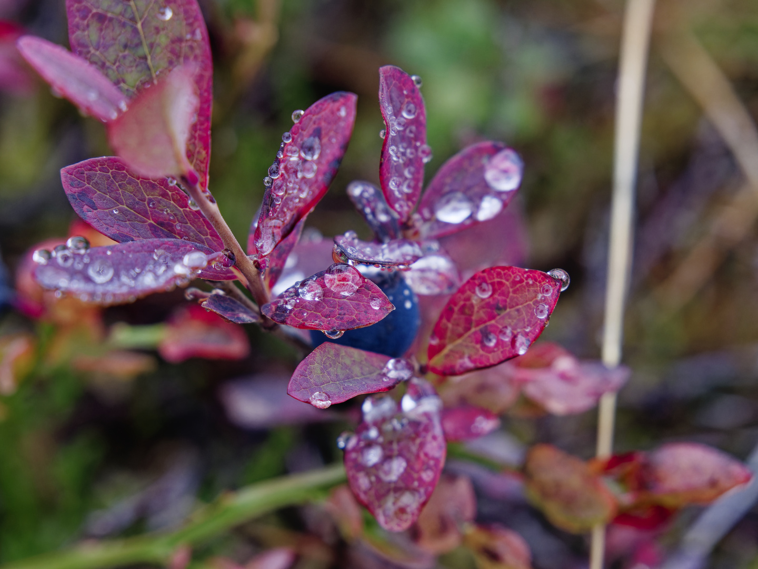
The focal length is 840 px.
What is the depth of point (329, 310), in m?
0.06
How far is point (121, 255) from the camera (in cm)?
5.2
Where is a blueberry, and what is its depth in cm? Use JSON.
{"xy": [388, 327], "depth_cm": 6.5}
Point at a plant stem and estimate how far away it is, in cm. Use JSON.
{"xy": [230, 243], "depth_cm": 5.7}
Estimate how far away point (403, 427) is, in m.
0.06
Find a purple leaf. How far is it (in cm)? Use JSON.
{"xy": [120, 269], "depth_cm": 5.1}
